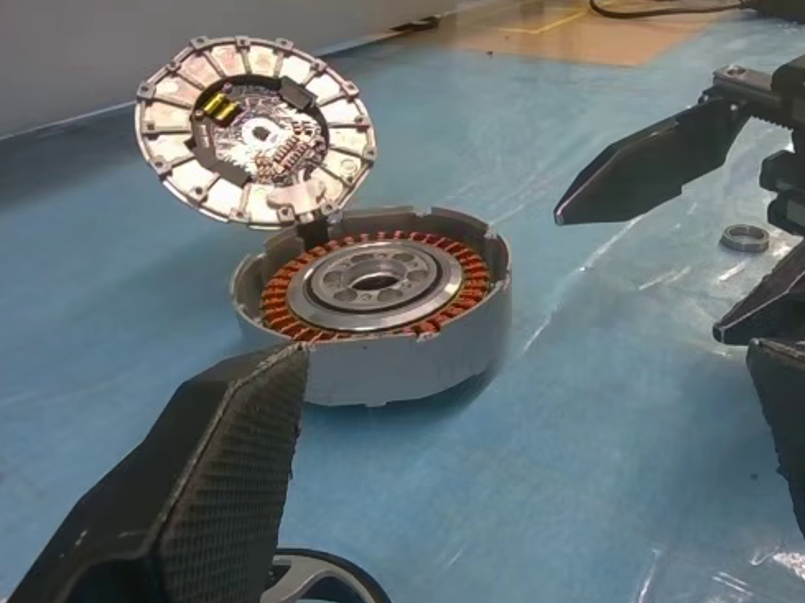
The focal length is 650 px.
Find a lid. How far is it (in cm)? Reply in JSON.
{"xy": [255, 135], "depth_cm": 25.5}
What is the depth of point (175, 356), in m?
0.25
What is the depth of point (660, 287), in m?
0.27
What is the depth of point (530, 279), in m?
0.29
